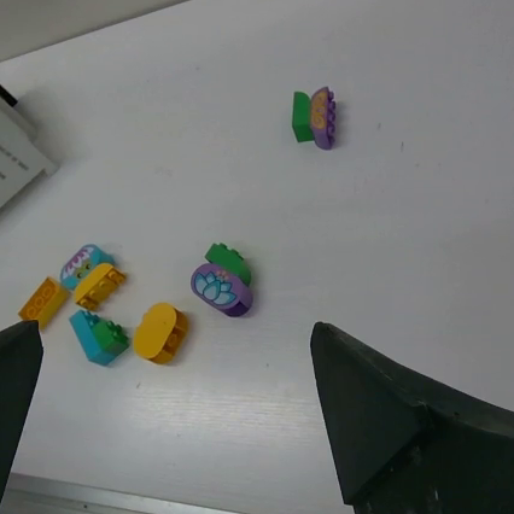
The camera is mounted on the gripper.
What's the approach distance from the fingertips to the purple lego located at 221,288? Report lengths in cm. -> 21.7 cm
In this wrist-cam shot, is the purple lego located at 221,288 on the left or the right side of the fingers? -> right
